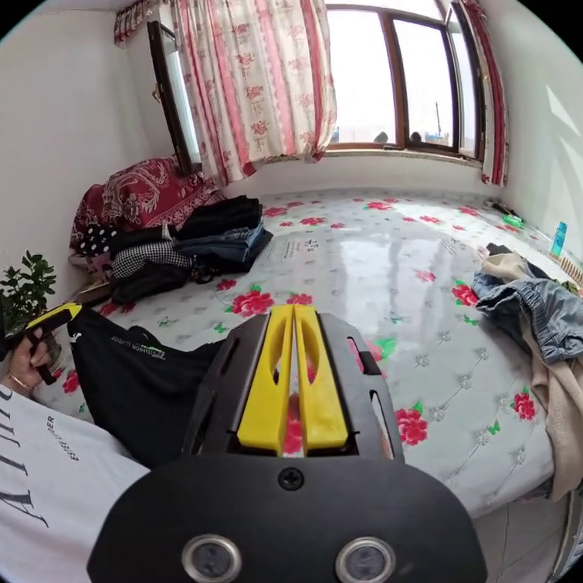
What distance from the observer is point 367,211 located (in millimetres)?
1214

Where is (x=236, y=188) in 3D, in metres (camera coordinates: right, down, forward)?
(-0.440, -0.849, 1.652)

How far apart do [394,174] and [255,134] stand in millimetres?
1073

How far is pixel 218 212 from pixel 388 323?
706 millimetres

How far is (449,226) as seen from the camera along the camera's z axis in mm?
978

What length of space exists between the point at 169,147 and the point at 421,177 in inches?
81.91

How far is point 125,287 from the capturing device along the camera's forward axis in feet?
2.34

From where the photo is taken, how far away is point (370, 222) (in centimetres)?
106.2

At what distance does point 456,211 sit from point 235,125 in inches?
65.54

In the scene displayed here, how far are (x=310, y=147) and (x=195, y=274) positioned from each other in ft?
4.10

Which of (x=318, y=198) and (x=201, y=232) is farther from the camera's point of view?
(x=318, y=198)

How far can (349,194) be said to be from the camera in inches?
60.58

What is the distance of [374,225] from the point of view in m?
1.03

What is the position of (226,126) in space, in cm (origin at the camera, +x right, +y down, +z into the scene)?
(-45.9, -123.0, 131.0)

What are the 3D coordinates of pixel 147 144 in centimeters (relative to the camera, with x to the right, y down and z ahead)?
(-124.6, -135.0, 143.1)

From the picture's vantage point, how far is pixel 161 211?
3.640 ft

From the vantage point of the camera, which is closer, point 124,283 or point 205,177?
point 124,283

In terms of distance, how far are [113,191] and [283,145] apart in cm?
119.4

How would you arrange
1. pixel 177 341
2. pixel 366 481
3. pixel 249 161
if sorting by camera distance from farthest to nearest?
pixel 249 161 > pixel 177 341 > pixel 366 481

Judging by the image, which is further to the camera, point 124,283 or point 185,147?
point 185,147

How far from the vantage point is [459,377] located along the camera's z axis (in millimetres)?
350

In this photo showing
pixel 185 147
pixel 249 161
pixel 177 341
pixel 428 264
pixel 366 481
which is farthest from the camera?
pixel 249 161

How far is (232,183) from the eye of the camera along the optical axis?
1.62m
